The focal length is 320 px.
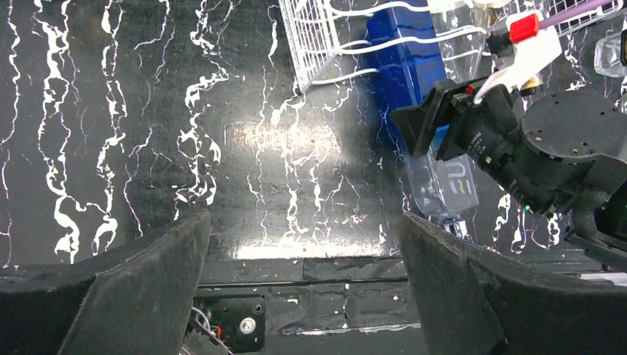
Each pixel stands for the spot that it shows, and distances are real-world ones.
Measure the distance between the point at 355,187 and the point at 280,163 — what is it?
0.109m

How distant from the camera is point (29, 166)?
35.0cm

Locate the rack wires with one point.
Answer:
(318, 33)

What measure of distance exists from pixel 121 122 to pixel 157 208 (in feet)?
0.358

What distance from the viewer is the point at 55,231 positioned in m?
0.355

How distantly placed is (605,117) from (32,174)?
1.723 feet

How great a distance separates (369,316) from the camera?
44.9 centimetres

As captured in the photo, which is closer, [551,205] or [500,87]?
[551,205]

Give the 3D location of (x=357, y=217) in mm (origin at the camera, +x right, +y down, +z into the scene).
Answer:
(69, 52, 445)

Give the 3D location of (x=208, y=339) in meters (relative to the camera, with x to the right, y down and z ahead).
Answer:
(-0.089, 0.143, 0.286)

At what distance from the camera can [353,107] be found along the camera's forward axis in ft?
1.462

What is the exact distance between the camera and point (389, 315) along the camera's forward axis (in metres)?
0.456

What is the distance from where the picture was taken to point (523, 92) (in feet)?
1.501

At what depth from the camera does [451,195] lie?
16.28 inches

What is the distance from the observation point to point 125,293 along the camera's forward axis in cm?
8.2

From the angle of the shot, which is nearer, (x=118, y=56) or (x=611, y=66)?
(x=118, y=56)

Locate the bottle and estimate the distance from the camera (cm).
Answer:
(411,67), 38.5 cm

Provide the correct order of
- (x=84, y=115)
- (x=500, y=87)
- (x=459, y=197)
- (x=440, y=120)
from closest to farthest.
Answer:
(x=500, y=87) → (x=440, y=120) → (x=84, y=115) → (x=459, y=197)

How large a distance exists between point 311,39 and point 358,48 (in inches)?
2.67
